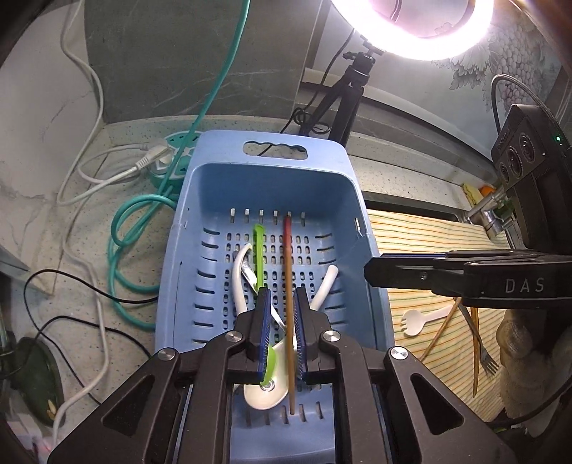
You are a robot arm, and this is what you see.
Q: distance from camera to the white spoon at (266, 394)? A rough figure will do.
A: 157 mm
Q: Which is at less depth: the white handle at (326, 285) or the power strip at (164, 166)?
A: The white handle
Q: From where this photo was taken, how far away is the green-handled utensil at (257, 250)? A rough figure will do.
A: 242 mm
Q: which is deeper the blue slotted basket at (200, 221) or the striped cloth at (429, 243)
A: The striped cloth
Q: What's the camera's distance to the white spork at (414, 323)? A rough figure will do.
A: 208 mm
Q: Measure how far the green-handled utensil at (257, 250) and the power strip at (164, 166) are from each other. A rough figure will do.
A: 168 mm
Q: Next: the tripod at (343, 106) or the spot at pixel (415, 352), which is closer to the camera?
A: The spot at pixel (415, 352)
